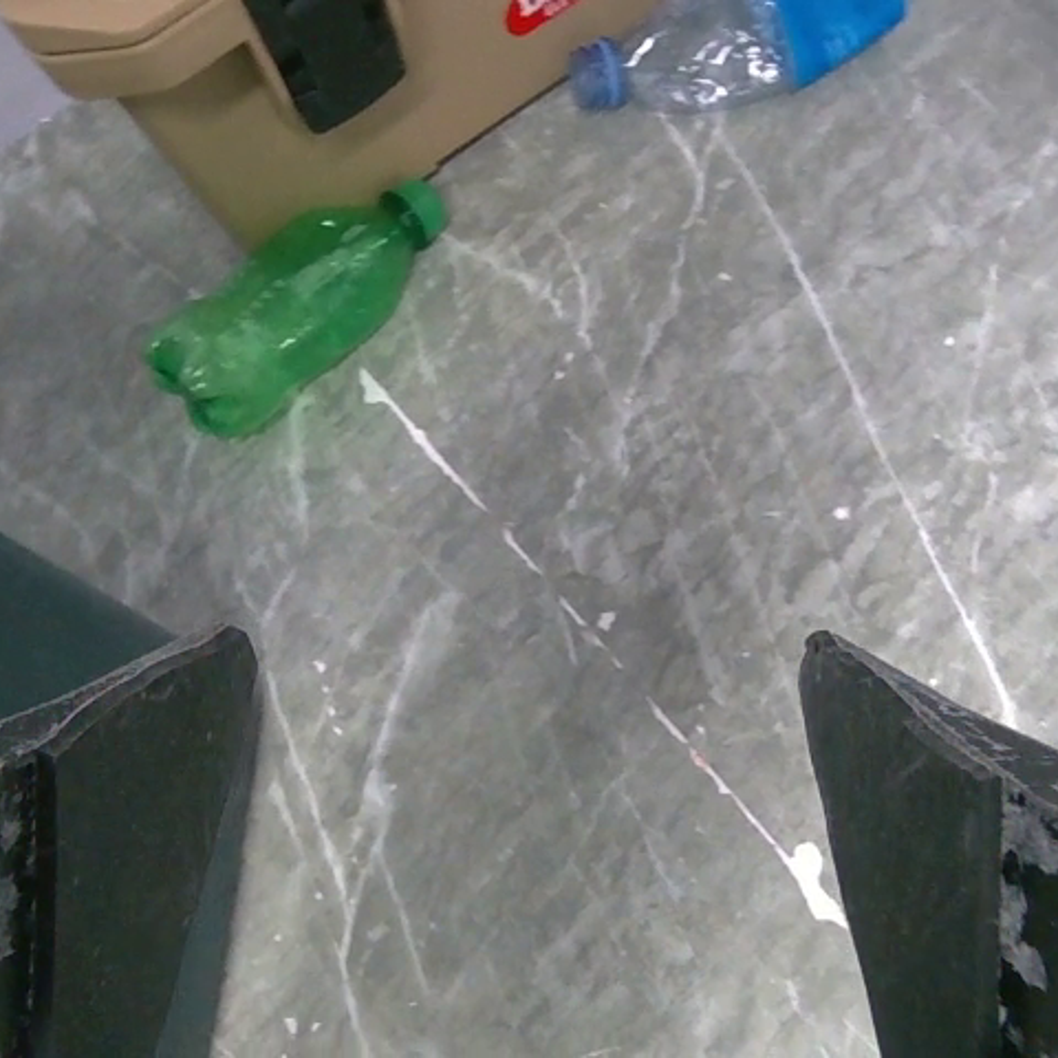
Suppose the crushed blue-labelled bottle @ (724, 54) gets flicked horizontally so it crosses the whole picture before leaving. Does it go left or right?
left
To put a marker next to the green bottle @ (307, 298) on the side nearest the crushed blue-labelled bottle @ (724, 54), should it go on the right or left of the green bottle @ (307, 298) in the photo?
right
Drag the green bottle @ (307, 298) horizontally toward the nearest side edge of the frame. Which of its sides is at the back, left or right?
right
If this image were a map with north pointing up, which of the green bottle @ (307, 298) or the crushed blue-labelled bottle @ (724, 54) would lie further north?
the crushed blue-labelled bottle
